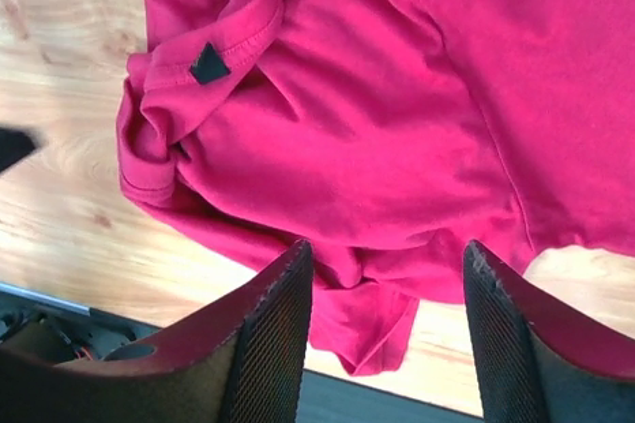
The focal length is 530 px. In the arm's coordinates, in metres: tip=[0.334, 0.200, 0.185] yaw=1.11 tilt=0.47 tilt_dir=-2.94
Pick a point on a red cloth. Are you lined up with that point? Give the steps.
Red cloth: at (526, 88)
Where the gripper would land: (479, 77)
Gap right in the image: about 0.025 m
Gap up in the image: about -0.004 m
Image right, in the arm's axes = (cos(yaw), sin(yaw)) = (cos(1.11), sin(1.11)) = (0.445, 0.896)
Image up, in the arm's axes = (-sin(yaw), cos(yaw)) = (-0.896, 0.445)
Move = gap right * image right + gap up * image up = 0.025 * (0.445, 0.896) + (-0.004) * (-0.896, 0.445) = (0.015, 0.021) m
Target = tip + move = (0.334, 0.200) + (0.015, 0.021) = (0.349, 0.221) m
Distance to move = sqrt(0.015^2 + 0.021^2) = 0.026 m
Lined up (within 0.02 m)? 0.026 >= 0.02, so no
